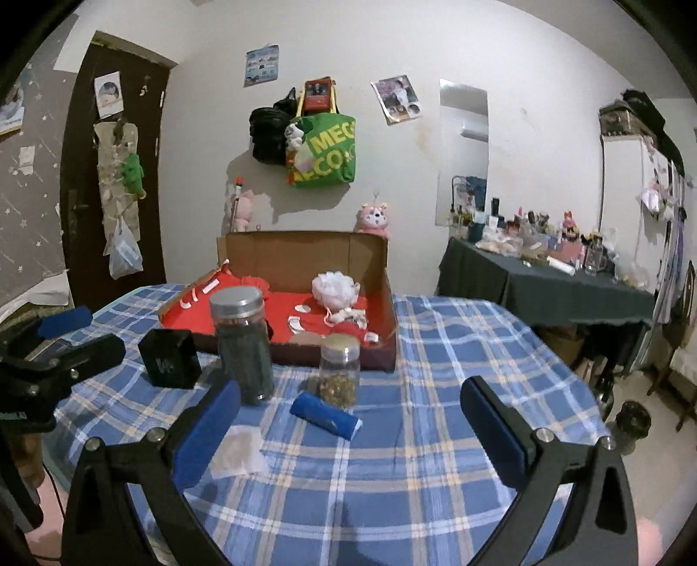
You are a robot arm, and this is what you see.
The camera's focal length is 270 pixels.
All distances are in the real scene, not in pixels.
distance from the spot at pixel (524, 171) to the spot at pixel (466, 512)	169.2 centimetres
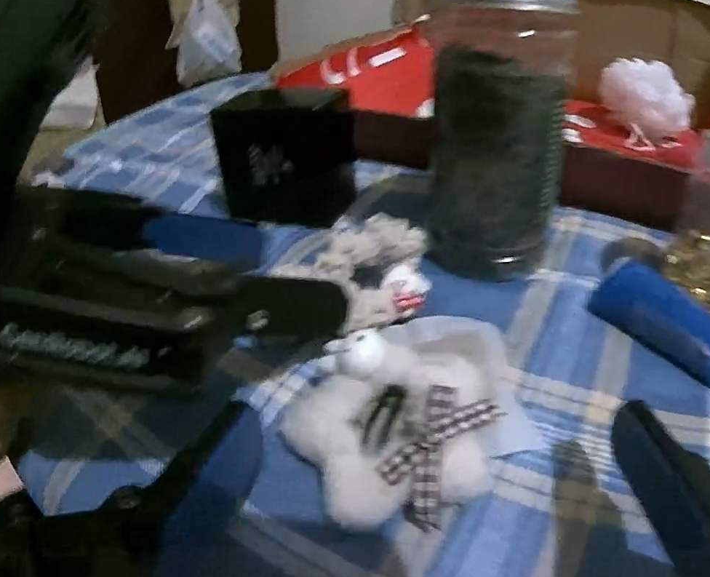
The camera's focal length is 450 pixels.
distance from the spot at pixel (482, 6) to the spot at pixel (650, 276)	12.3 centimetres
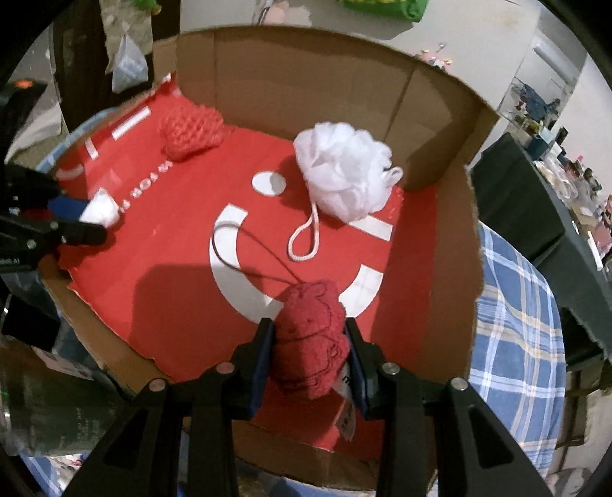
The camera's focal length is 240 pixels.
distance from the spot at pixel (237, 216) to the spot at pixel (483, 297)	23.9 centimetres
